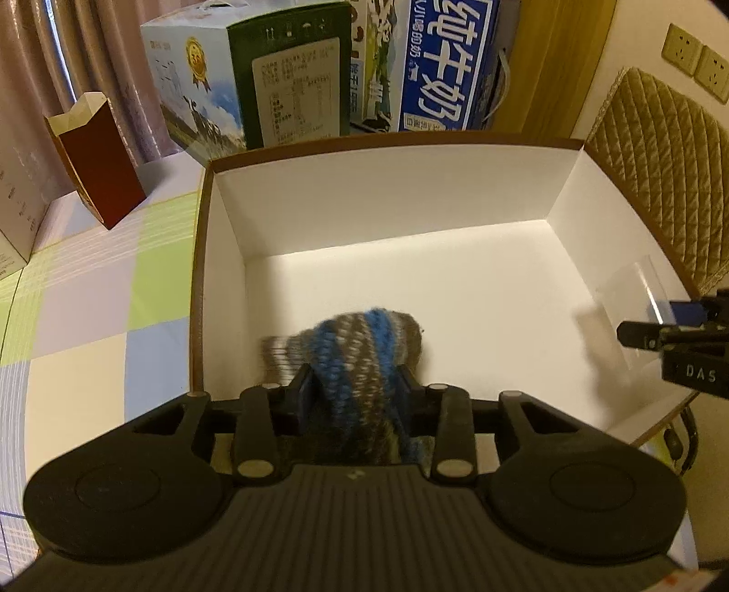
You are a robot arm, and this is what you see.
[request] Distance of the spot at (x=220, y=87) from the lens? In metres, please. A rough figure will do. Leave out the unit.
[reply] 0.23
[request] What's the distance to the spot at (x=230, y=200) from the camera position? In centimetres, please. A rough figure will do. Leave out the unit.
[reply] 24
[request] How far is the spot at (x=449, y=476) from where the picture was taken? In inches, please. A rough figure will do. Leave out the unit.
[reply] 2
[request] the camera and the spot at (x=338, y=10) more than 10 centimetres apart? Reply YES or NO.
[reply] YES
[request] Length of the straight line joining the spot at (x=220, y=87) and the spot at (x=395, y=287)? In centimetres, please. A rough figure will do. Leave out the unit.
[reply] 23
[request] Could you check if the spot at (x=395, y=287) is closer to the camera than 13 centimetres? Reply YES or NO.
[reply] NO
